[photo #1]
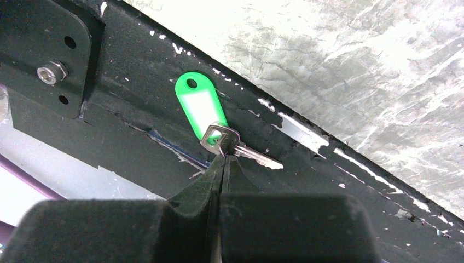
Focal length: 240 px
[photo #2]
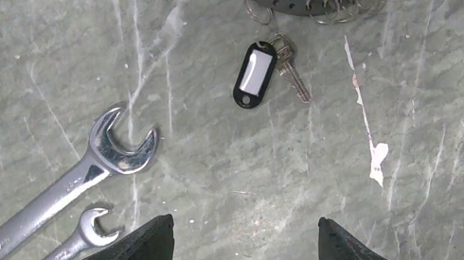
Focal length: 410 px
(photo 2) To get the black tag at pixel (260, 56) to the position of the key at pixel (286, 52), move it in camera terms 1.8 cm to the right, 0.3 cm up and 0.1 cm forward.
